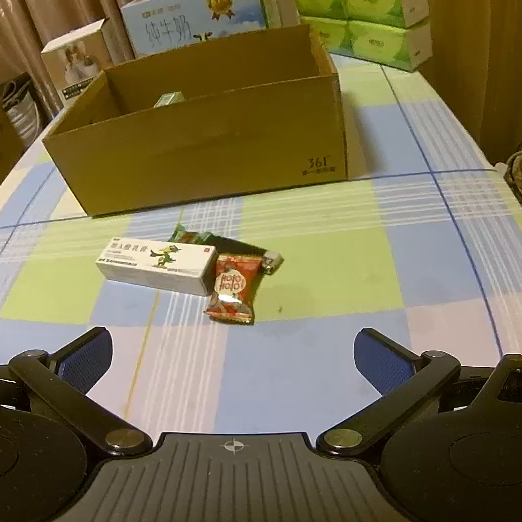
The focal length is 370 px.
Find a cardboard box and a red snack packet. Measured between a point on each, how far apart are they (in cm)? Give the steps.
Cardboard box: at (258, 123), depth ~ 35.5 cm
Red snack packet: at (235, 271), depth ~ 32.8 cm
Difference across the image ~ 14.5 cm
Depth difference = 35.5 - 32.8 = 2.7 cm
Distance = sqrt(difference across the image**2 + depth difference**2) = sqrt(14.5**2 + 2.7**2) = 14.7 cm
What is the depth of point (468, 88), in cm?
70.3
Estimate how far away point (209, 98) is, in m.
0.337
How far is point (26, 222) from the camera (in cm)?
51.1
